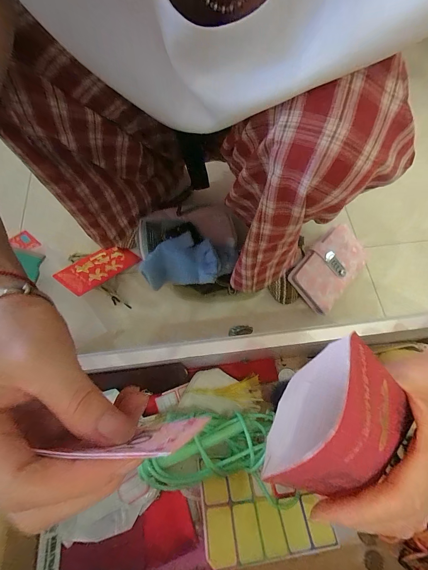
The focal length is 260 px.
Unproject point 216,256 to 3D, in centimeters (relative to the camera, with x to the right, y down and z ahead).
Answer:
(0.5, -5.4, 48.6)

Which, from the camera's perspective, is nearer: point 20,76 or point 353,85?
point 353,85

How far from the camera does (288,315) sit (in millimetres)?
549

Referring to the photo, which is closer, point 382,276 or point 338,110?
point 338,110

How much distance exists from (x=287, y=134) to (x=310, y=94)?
0.081 feet

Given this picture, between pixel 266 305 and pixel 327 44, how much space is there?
0.446 m

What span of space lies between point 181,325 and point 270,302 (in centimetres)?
19.2

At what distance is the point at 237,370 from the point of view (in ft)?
1.088

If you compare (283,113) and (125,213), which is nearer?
(283,113)

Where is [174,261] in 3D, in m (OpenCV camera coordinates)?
(-0.074, -0.044, 0.489)

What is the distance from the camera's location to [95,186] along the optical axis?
39.8cm

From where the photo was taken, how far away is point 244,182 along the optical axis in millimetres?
255

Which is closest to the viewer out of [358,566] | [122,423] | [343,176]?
[122,423]

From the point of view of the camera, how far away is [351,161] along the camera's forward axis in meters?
0.184

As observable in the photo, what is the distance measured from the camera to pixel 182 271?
486mm

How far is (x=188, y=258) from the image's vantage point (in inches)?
19.23

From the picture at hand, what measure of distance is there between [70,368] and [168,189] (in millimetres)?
493

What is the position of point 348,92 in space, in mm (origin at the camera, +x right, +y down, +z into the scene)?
(83, -120, 163)

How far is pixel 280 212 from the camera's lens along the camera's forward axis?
244mm

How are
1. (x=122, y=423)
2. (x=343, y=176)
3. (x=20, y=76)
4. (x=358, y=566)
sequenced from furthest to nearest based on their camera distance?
(x=358, y=566) → (x=20, y=76) → (x=343, y=176) → (x=122, y=423)

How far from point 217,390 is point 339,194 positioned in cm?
24.3

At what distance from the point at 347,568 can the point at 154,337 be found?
16.20 inches

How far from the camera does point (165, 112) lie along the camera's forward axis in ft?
0.737
